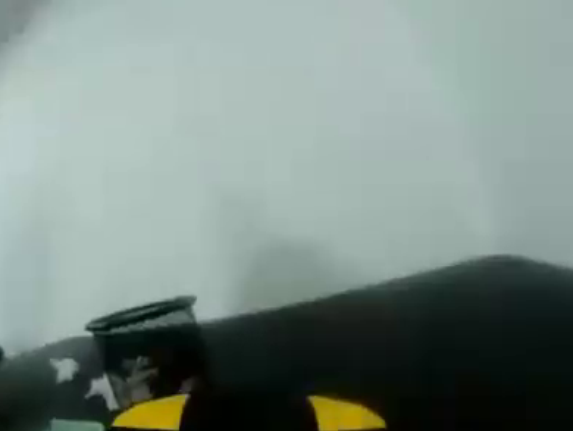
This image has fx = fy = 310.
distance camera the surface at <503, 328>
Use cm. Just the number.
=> 21.6
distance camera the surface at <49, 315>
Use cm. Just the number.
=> 77.5
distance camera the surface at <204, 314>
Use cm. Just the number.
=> 65.6
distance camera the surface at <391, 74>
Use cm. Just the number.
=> 56.7
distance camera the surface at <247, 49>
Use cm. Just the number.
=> 63.1
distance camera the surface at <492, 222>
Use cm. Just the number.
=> 52.0
